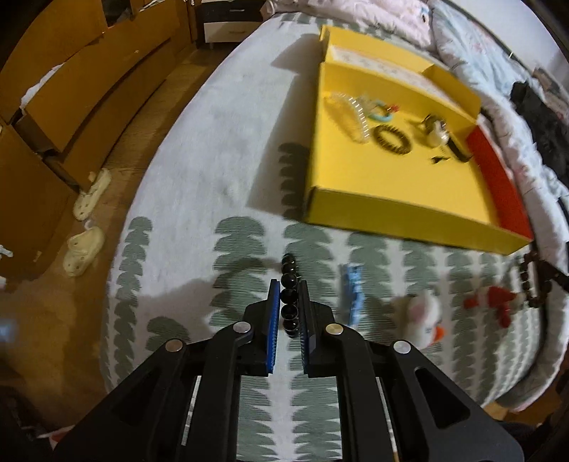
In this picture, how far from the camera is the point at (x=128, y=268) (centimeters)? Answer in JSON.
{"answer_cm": 18.0}

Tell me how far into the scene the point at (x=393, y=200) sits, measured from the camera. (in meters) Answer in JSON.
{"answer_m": 0.154}

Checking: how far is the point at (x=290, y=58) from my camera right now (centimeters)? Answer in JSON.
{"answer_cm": 32.3}

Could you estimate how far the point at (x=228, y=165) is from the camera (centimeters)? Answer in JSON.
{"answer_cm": 21.9}

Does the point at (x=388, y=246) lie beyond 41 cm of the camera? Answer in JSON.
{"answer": false}

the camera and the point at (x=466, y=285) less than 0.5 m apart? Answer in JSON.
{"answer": true}

